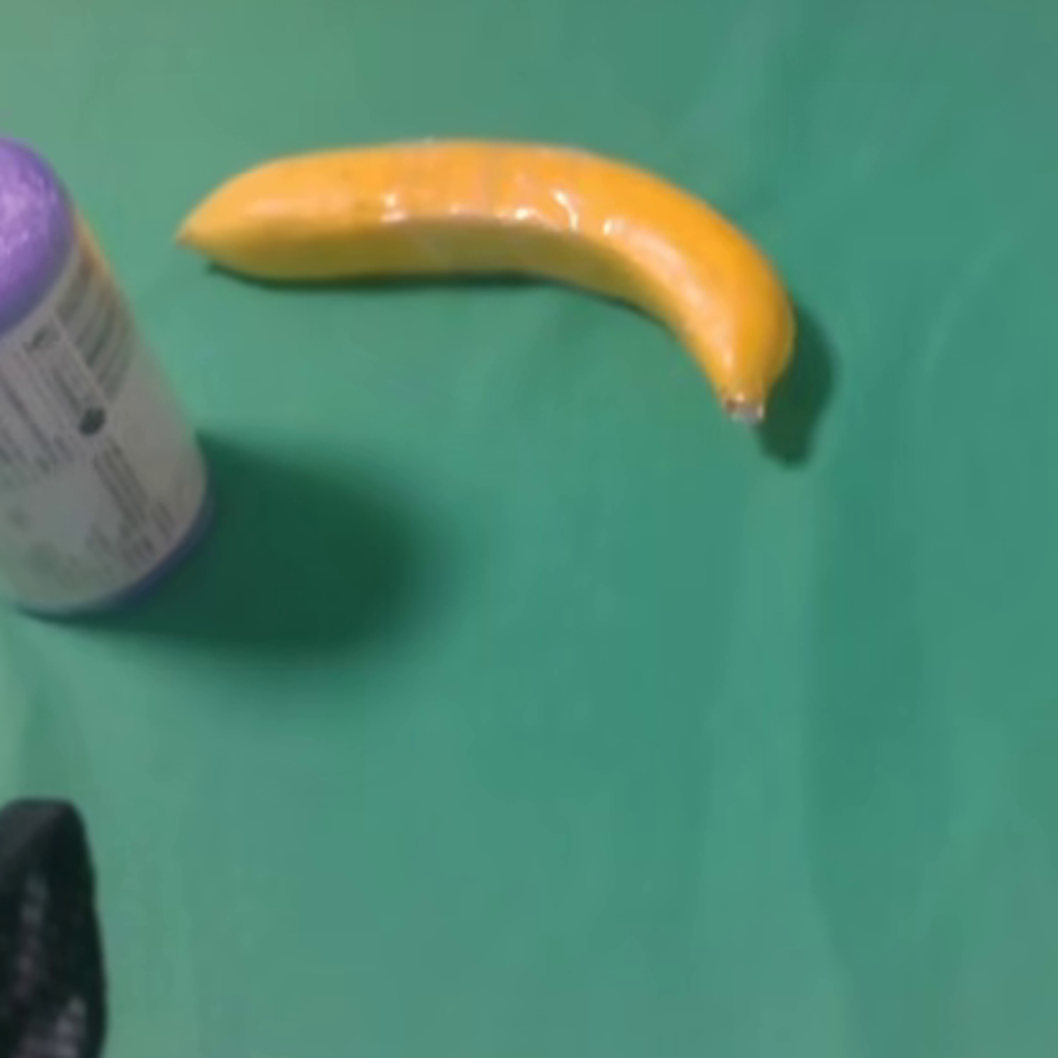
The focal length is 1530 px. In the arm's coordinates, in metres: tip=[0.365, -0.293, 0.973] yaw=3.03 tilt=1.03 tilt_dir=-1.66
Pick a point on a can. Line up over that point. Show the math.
Can: at (1, 376)
Going straight down, the gripper lands: below the image
Offset right in the image ≈ -0.138 m
Offset up in the image ≈ 0.161 m
Image right, in the arm's axes = (cos(yaw), sin(yaw)) = (cos(3.03), sin(3.03)) = (-0.994, 0.111)
Image up, in the arm's axes = (-sin(yaw), cos(yaw)) = (-0.111, -0.994)
Move = offset right * image right + offset up * image up = -0.138 * (-0.994, 0.111) + 0.161 * (-0.111, -0.994) = (0.119, -0.175) m
Goal = tip + move = (0.365, -0.293) + (0.119, -0.175) = (0.484, -0.468) m
Length of the move = sqrt(0.119^2 + (-0.175)^2) = 0.212 m
Already lined up (within 0.02 m)? 0.212 >= 0.02, so no
